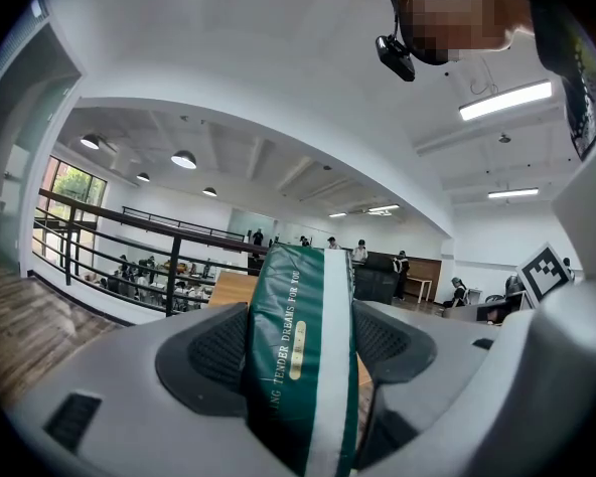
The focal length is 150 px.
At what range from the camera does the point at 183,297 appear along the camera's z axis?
1.125m

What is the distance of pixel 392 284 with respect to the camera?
1.472m

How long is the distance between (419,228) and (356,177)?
4.302m

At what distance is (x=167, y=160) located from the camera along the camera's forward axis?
4641 mm

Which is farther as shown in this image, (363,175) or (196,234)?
(363,175)

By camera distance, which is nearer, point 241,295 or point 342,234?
point 241,295

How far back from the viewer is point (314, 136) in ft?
4.889

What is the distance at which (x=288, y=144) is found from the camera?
4.942 ft

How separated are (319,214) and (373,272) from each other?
5.896 metres

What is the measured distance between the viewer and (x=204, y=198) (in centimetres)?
552.6

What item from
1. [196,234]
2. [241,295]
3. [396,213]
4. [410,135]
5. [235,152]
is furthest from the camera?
[396,213]

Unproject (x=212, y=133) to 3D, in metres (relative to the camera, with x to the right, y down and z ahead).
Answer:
(-2.393, -2.923, 3.379)

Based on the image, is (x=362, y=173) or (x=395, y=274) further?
(x=362, y=173)

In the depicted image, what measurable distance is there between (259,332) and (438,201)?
14.923ft

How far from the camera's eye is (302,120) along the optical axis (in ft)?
4.693

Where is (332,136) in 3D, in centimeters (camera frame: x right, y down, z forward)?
(42.2, -123.6, 159.4)

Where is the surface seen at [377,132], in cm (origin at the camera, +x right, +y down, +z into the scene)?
(127.7, -170.1, 196.1)

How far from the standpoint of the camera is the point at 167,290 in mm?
1059

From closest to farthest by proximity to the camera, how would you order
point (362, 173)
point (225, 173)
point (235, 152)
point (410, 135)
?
point (362, 173)
point (410, 135)
point (235, 152)
point (225, 173)

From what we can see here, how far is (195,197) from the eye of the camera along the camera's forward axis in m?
5.392

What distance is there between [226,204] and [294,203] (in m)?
3.050

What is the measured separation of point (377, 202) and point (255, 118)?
17.259 feet

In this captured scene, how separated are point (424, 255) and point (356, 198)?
3214 mm
